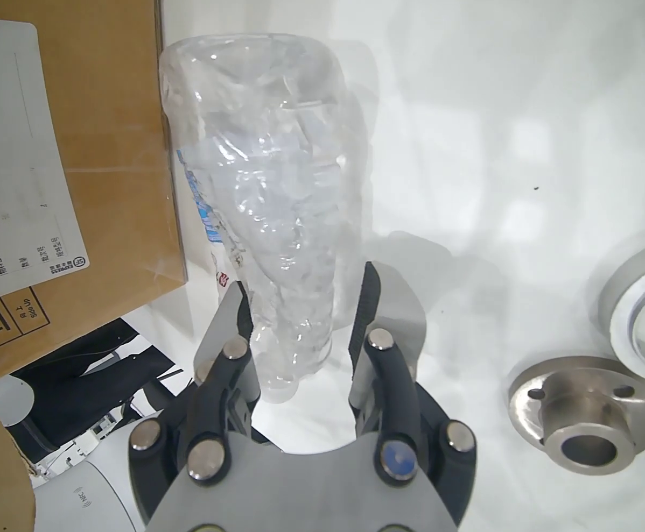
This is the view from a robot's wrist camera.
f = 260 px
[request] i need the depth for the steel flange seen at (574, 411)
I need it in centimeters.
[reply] It's about 9.6 centimeters away.
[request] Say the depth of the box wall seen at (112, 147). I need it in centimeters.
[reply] The depth is 16.2 centimeters.
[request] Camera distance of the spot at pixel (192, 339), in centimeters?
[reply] The depth is 30.9 centimeters.
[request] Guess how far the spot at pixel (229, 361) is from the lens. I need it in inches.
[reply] It's about 3.0 inches away.
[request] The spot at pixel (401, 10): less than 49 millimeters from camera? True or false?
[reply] False
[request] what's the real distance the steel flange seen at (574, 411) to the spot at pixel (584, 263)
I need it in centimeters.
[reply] Around 5.9 centimeters, point to point.
